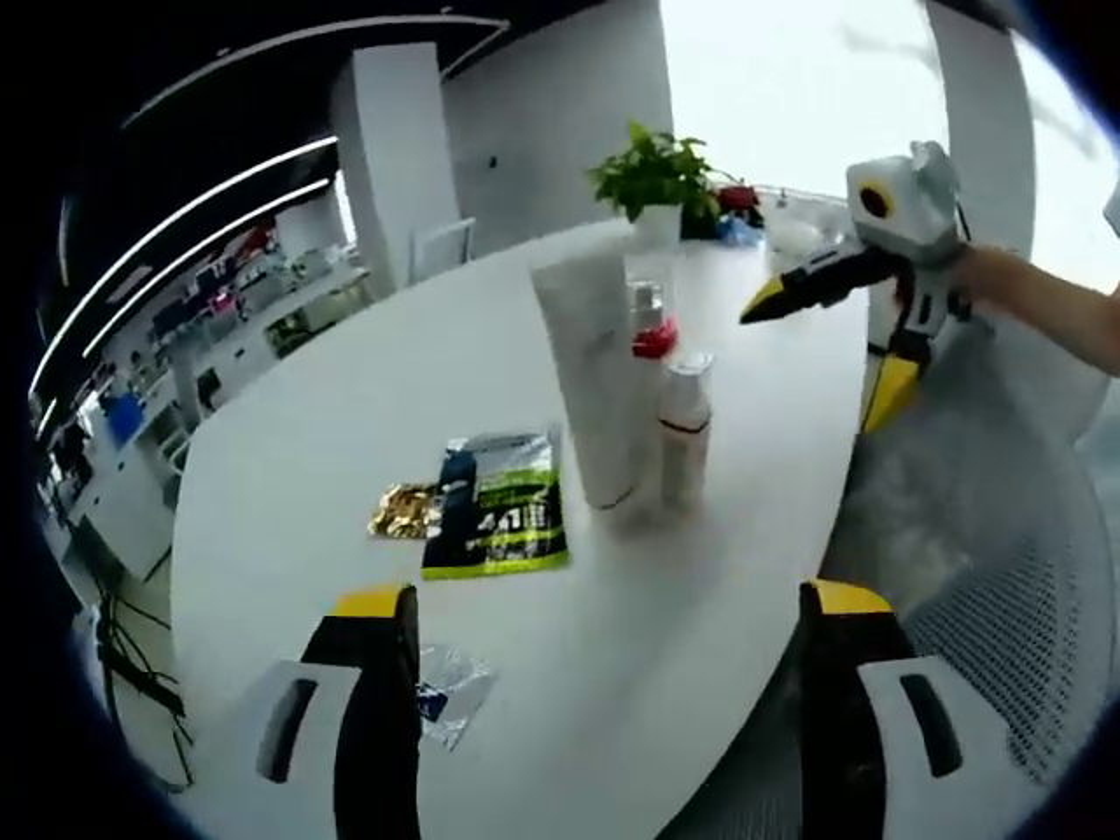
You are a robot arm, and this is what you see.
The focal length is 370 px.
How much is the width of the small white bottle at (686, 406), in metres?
I'd estimate 0.030 metres.
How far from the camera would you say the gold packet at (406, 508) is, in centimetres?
29.7 centimetres or so.
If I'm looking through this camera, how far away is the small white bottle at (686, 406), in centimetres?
Roughly 20.9 centimetres.
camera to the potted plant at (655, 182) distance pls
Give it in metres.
Depth: 0.801 metres.
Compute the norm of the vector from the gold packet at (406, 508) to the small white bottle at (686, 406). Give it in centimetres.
approx 25.3 centimetres
